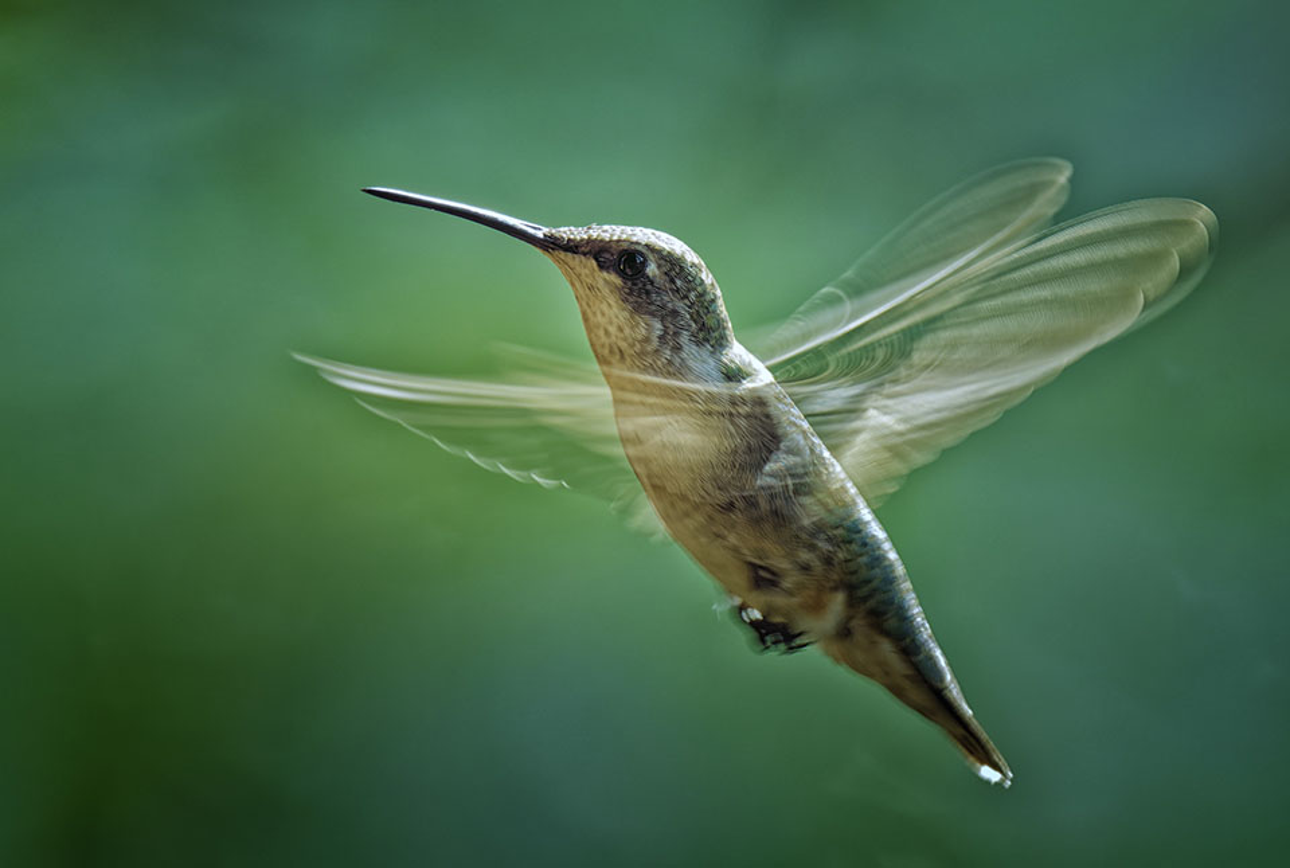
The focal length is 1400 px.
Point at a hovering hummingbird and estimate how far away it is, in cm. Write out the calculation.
Pixel: (809, 401)
Endpoints: (372, 407), (1206, 266)
Apparent size = sqrt((1206 - 372)^2 + (407 - 266)^2) = 846 px
Real size ≈ 7.8 cm
Distance = focal length * real size / apparent size = 1400 * 7.8 / 846 = 12.9 cm
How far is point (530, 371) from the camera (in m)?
0.113
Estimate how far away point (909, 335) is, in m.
0.132
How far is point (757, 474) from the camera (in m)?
0.130
